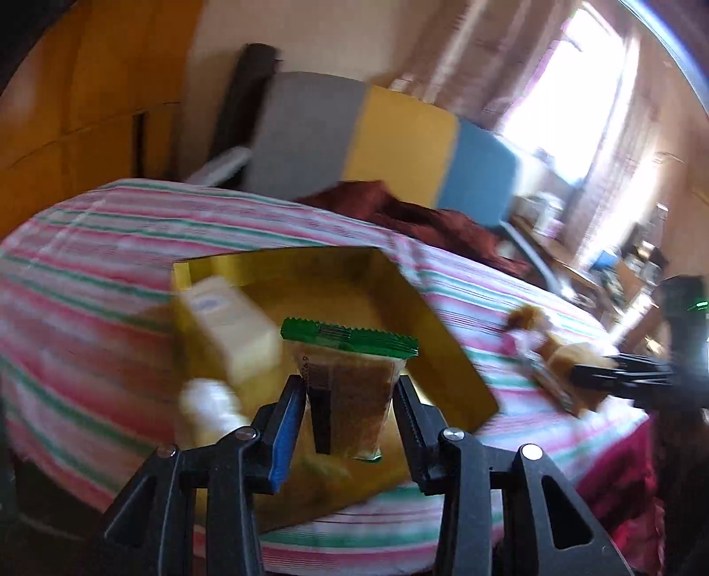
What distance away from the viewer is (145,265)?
30.6cm

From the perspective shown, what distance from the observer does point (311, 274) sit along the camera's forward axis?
36.4 cm

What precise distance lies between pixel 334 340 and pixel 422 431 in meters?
0.044

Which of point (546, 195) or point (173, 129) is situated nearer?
point (173, 129)

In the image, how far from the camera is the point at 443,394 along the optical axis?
0.292 m

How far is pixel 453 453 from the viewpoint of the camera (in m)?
0.068

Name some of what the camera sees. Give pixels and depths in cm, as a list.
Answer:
- gold box (443, 341): 30.1 cm
- snack packet (348, 390): 10.7 cm
- carton (231, 328): 21.6 cm

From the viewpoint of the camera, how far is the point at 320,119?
2.718 feet

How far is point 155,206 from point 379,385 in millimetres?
555

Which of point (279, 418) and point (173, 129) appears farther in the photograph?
point (173, 129)

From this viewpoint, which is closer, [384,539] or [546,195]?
[384,539]

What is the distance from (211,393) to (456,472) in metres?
0.186

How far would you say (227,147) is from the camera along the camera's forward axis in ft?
2.926

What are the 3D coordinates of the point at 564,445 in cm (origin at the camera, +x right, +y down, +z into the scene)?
(32.0, 20.1, 27.0)

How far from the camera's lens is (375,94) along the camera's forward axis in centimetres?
79.2

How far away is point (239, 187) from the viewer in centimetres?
94.5

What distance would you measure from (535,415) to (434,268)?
32.0 cm

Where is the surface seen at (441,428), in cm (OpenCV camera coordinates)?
(3.0, 3.9, 8.0)
